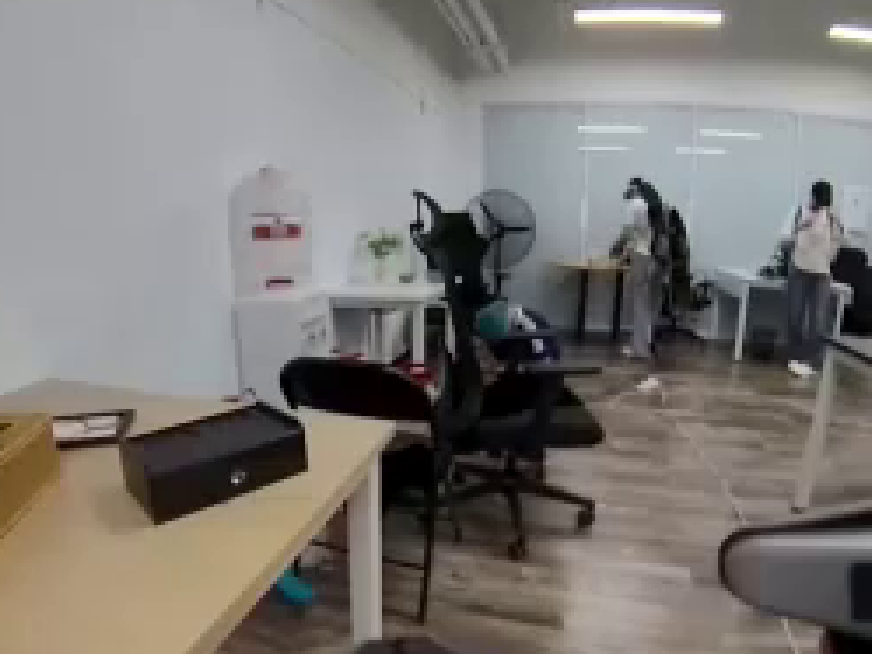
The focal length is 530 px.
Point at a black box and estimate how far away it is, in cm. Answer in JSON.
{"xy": [208, 459], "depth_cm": 68.6}
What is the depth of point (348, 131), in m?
2.912
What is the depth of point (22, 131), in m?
1.123
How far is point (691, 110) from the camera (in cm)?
419.5
